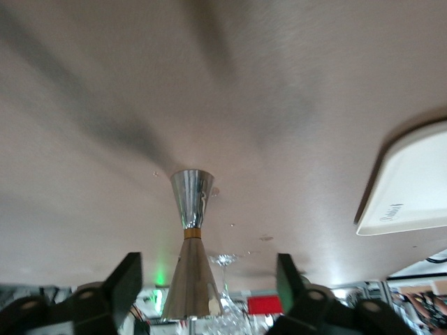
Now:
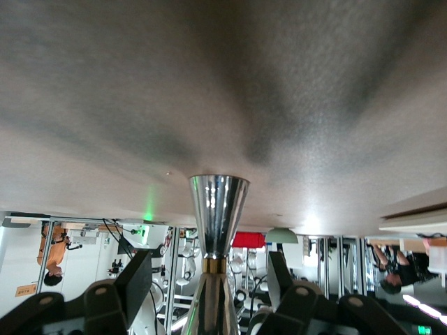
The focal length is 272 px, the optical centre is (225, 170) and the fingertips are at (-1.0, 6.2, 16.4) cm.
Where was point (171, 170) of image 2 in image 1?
[155, 170]
